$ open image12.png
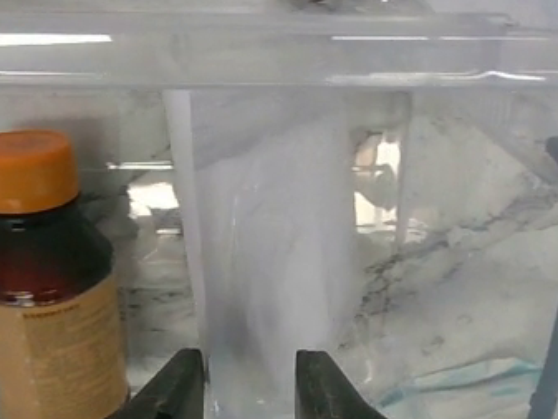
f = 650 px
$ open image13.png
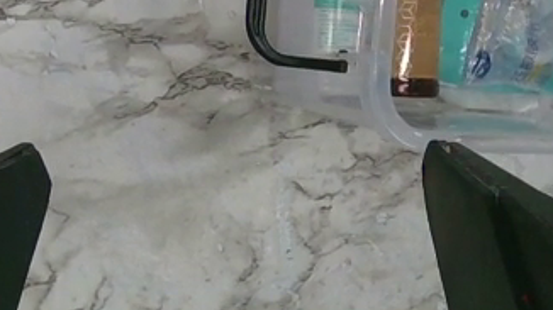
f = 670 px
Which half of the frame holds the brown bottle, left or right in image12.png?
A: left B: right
A
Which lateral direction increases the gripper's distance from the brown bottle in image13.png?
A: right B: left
B
